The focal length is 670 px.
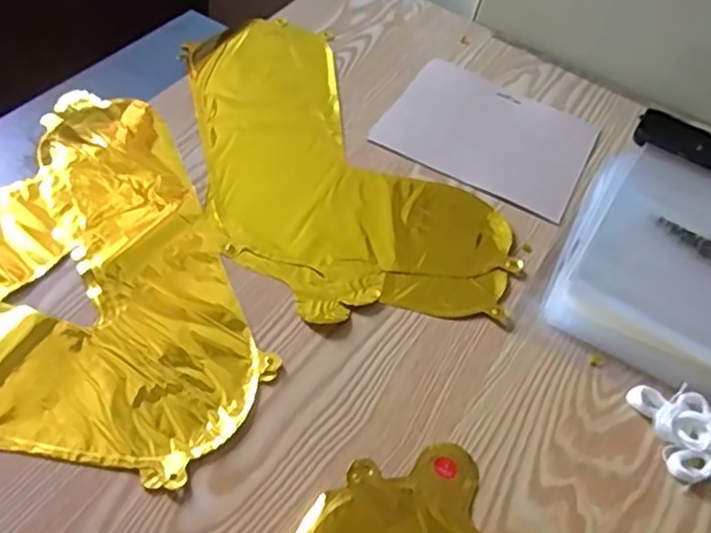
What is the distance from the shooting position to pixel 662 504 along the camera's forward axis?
0.476 meters

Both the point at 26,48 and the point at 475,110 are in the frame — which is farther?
the point at 26,48

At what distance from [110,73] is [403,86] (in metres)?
0.318

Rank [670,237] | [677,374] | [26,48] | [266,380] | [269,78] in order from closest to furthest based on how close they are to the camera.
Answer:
[266,380], [677,374], [670,237], [269,78], [26,48]

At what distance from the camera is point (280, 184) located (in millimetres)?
607

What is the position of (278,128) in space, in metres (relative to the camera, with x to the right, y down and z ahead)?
(-0.078, -0.138, 0.668)

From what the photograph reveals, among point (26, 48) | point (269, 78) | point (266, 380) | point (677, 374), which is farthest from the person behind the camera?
point (26, 48)

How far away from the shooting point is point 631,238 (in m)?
0.609

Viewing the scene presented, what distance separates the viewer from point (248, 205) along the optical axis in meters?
0.583

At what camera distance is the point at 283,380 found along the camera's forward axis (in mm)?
476

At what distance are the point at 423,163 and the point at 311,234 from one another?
0.154m

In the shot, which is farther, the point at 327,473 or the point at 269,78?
the point at 269,78

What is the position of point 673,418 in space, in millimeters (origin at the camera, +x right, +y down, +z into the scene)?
(220, 107, 507)

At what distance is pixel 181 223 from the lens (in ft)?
1.821

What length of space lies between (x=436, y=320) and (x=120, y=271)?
250 mm

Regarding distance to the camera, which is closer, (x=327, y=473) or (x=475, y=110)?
(x=327, y=473)

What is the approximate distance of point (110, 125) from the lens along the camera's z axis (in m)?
0.620

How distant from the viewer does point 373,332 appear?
1.705 feet

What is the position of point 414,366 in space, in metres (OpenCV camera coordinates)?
(0.041, 0.074, 0.507)

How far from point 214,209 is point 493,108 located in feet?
1.111

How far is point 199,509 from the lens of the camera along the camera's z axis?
1.325ft

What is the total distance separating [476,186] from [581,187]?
0.351 ft

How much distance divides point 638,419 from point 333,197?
0.297 meters
